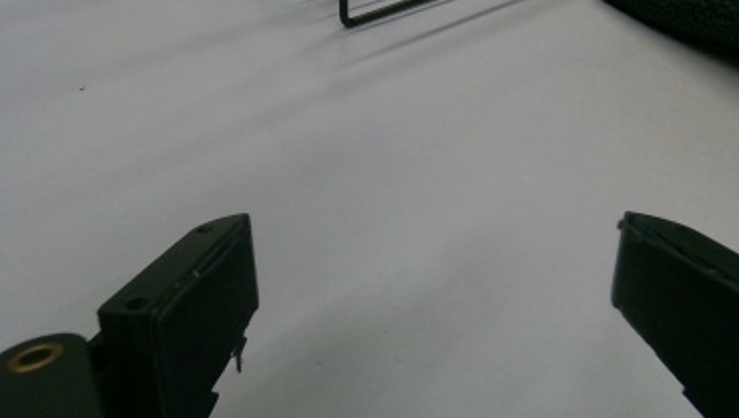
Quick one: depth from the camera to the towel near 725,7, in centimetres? Roughly 21.6 centimetres from the viewpoint.
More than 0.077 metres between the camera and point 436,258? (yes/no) yes
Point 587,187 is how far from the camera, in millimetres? The camera is 170 millimetres from point 587,187.
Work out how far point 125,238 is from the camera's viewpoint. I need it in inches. Looks like 5.8 inches.
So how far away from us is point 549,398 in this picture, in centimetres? Somewhere near 12.2 centimetres.
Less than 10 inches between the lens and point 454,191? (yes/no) yes
